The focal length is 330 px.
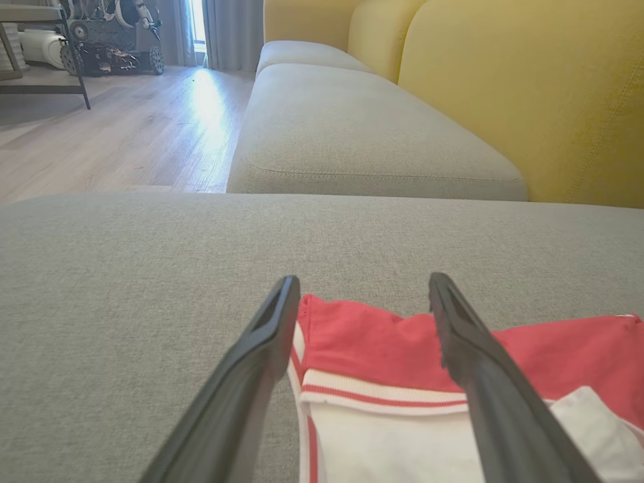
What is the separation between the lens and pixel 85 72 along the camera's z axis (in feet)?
8.536

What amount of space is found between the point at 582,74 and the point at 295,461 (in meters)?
0.723

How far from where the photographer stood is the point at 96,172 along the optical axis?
49.46 inches

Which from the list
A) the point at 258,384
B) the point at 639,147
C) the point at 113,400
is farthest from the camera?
the point at 639,147

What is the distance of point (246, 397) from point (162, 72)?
3.459m

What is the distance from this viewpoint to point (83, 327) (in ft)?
0.670

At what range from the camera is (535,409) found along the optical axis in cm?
5.6

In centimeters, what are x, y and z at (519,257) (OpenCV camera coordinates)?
(17.5, 1.4, 27.1)

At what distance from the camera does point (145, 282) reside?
237mm

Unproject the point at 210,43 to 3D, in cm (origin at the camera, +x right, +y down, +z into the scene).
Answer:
(-102.7, -185.4, 323.2)

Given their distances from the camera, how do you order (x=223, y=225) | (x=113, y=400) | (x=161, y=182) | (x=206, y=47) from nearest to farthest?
(x=113, y=400), (x=223, y=225), (x=161, y=182), (x=206, y=47)

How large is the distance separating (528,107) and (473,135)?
13.6 cm

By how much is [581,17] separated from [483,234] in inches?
22.19

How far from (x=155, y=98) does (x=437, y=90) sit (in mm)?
1856

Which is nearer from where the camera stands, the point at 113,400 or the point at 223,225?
the point at 113,400

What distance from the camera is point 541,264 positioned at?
0.263 m

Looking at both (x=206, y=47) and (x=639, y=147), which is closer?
(x=639, y=147)

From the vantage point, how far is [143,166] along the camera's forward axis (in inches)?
52.19

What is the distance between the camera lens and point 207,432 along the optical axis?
2.32 inches

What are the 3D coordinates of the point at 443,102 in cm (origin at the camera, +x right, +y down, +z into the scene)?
(38.7, -44.7, 102.4)

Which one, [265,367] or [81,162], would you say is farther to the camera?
[81,162]

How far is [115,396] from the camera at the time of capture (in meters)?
0.167

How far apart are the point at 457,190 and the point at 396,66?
3.879 feet
